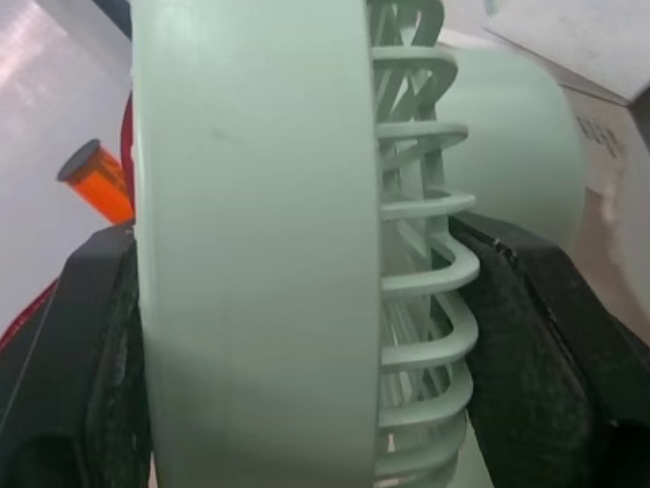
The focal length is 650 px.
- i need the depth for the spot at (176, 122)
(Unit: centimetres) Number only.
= 6.3
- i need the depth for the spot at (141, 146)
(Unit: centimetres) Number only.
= 6.3
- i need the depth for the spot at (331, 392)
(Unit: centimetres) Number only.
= 6.8
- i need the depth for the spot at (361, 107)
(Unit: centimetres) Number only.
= 6.5
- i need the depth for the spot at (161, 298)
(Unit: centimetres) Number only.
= 6.3
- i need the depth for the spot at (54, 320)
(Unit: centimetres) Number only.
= 6.3
